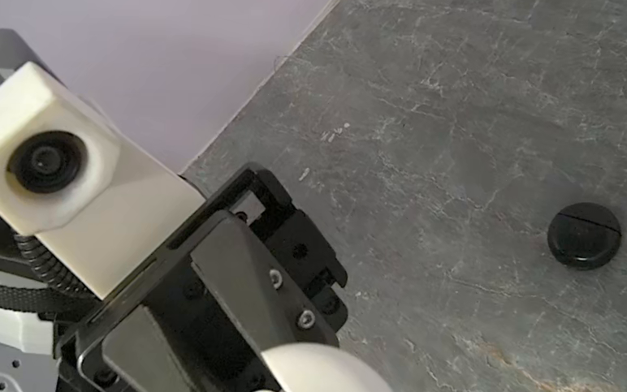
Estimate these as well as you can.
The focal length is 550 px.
Input: What's the distance between the spot at (513,115) and the spot at (617,45)? Give it in inches.
Output: 3.9in
Input: I want to know how far the spot at (373,326) is from the camera. Give it in inches.
Output: 19.0in
Input: Let me know the depth of the spot at (499,312). Give it in inches.
Output: 17.0in
Input: Is the gap between the camera and the spot at (617,45) smaller than 30in?
Output: Yes
Input: What's the camera's distance to the spot at (231,113)? Give it in inches.
Output: 30.4in
Input: Straight-line distance, the spot at (373,326) to the spot at (499,312)? Give it in inches.
Output: 4.3in
Input: How far back from the lens is the spot at (132,18)? Give it in inches.
Output: 25.5in
